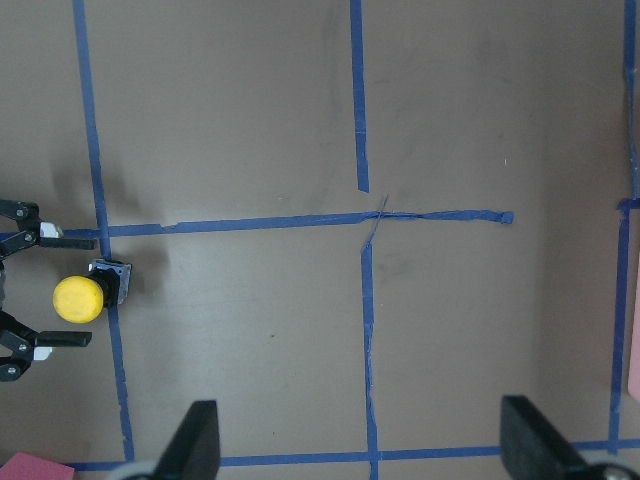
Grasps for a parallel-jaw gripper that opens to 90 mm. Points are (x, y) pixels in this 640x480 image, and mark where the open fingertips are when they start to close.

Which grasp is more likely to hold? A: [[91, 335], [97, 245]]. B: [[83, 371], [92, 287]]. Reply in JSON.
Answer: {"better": "A", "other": "finger_hits_object"}

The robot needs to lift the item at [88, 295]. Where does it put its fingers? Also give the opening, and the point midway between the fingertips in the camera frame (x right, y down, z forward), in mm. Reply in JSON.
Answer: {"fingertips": [[77, 259], [112, 322]], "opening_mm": 60, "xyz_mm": [-190, 42, 389]}

